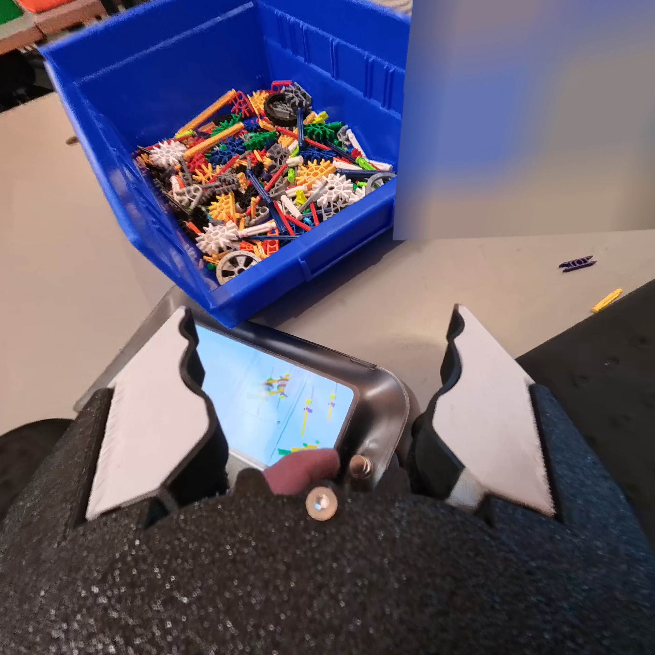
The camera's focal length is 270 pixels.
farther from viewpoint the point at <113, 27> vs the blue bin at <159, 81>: The blue bin at <159, 81>
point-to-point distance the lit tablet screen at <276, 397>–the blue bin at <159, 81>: 34.6 centimetres
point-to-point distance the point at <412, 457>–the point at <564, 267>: 17.9 centimetres
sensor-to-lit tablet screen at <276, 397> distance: 16.9 centimetres
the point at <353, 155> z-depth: 26.3 centimetres
